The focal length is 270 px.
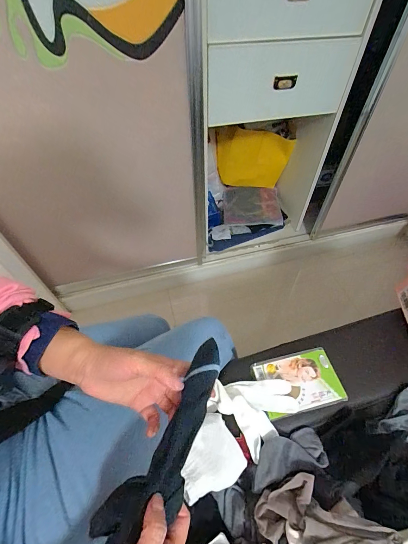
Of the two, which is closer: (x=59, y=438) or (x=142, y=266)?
(x=59, y=438)

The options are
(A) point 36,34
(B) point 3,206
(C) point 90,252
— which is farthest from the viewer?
(C) point 90,252

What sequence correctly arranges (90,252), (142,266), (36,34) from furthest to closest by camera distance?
(142,266) > (90,252) > (36,34)

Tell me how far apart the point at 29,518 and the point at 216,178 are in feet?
4.387

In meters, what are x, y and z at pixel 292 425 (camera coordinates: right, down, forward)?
(0.137, 0.239, 0.412)

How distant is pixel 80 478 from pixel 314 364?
365 mm

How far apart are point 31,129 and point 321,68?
80.1cm

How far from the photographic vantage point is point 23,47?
553 millimetres

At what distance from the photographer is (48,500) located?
0.286 m

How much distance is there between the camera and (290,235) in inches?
50.96

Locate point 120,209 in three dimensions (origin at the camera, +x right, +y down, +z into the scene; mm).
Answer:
(-288, -216, 933)

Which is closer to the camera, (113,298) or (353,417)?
(353,417)

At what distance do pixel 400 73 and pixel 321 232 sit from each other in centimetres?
62.3

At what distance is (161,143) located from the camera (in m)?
0.777

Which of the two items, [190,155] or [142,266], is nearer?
[190,155]

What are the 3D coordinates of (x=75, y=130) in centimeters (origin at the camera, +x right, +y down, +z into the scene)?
(-32.1, -35.3, 67.7)

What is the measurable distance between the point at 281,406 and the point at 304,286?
97.8 cm

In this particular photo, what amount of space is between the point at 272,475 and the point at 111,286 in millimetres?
935

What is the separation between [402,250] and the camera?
4.381 ft

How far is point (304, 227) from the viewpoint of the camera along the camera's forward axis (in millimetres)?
1326

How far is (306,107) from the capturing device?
2.939ft

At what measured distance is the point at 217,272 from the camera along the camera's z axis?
1264 millimetres

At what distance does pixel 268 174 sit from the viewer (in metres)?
1.335
